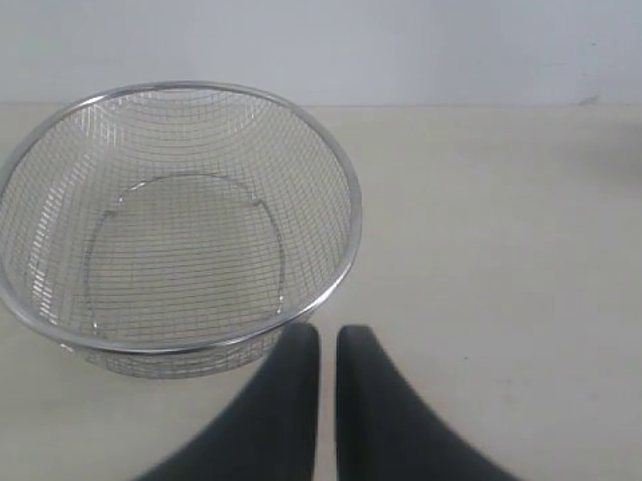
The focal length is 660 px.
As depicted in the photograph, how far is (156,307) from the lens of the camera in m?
0.408

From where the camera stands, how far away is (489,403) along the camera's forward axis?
1.119 ft

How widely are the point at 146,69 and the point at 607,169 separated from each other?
1.429ft

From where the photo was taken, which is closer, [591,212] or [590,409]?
[590,409]

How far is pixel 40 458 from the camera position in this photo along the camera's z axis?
0.324 metres

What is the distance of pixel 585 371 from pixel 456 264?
0.107 metres

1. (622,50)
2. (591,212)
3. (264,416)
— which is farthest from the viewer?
(622,50)

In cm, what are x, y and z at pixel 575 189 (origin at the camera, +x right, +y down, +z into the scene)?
(20.1, -4.0, 51.8)

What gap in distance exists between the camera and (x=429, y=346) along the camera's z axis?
0.373 m

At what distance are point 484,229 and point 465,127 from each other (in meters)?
0.175

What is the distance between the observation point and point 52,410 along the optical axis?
1.138 feet

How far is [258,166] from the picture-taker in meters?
0.529

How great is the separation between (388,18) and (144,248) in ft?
1.091

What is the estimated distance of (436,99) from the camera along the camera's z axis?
0.680 metres

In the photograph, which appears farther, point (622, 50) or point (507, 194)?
point (622, 50)

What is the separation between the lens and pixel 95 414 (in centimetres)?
34.5

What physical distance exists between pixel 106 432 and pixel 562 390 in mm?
234

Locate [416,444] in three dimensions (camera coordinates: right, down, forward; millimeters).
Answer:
(12, 25, 81)

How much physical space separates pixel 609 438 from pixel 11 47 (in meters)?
0.593

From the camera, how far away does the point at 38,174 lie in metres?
0.477

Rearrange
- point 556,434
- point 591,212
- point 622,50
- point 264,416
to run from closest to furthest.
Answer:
point 264,416 < point 556,434 < point 591,212 < point 622,50

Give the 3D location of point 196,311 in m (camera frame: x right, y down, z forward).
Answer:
(-0.076, 0.043, 0.405)

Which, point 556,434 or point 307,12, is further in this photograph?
point 307,12
